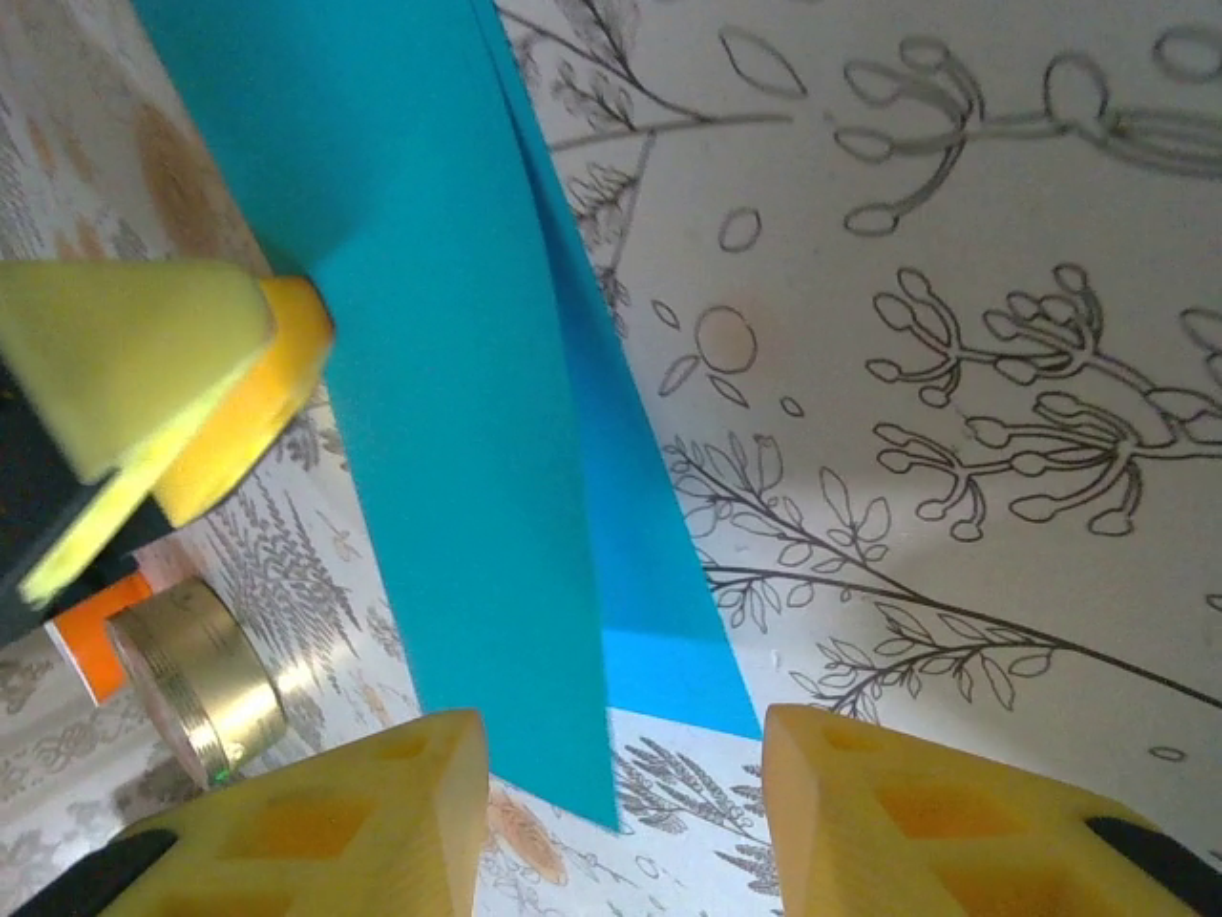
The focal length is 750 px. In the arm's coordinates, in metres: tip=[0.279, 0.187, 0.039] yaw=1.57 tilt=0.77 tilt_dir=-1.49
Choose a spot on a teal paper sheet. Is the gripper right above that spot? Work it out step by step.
Teal paper sheet: at (388, 180)
Spot straight below the gripper: (754, 628)
Gap right in the picture ≈ -0.075 m
Gap up in the picture ≈ 0.058 m
Picture right, in the arm's axes = (cos(yaw), sin(yaw)) = (cos(1.57), sin(1.57)) = (0.001, 1.000)
Picture up, in the arm's axes = (-sin(yaw), cos(yaw)) = (-1.000, 0.001)
Move = gap right * picture right + gap up * picture up = -0.075 * (0.001, 1.000) + 0.058 * (-1.000, 0.001) = (-0.058, -0.075) m
Target = tip + move = (0.279, 0.187) + (-0.058, -0.075) = (0.221, 0.112) m
Distance to move = sqrt((-0.058)^2 + (-0.075)^2) = 0.095 m
Lined up (within 0.02 m)? 0.095 >= 0.02, so no
